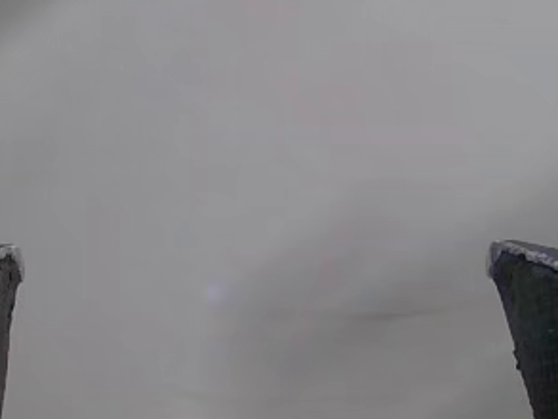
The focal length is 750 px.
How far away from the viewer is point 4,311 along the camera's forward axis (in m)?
0.091

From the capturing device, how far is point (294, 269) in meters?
0.182

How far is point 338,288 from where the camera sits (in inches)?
6.82

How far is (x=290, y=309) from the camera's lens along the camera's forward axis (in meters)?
0.176

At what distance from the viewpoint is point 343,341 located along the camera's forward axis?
0.540 feet
